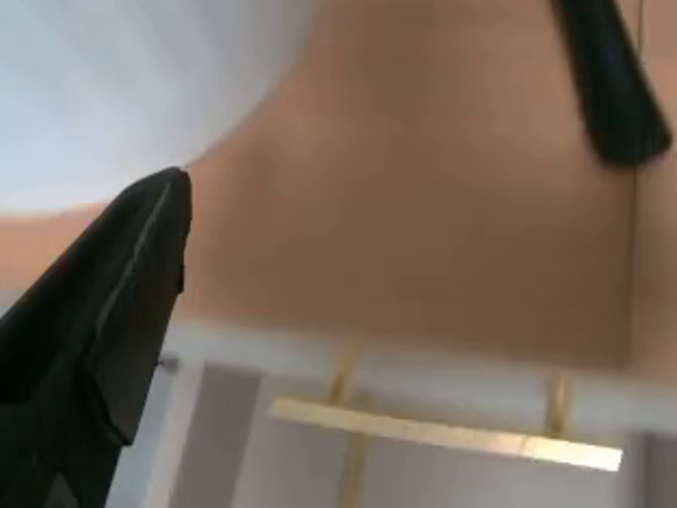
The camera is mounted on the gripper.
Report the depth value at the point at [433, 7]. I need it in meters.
~0.22 m.

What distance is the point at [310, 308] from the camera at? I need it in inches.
~8 in.

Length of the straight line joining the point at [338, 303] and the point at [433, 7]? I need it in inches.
~4 in.

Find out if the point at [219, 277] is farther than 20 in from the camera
No.

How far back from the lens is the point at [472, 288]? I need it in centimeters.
~19 cm.

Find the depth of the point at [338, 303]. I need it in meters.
~0.20 m.

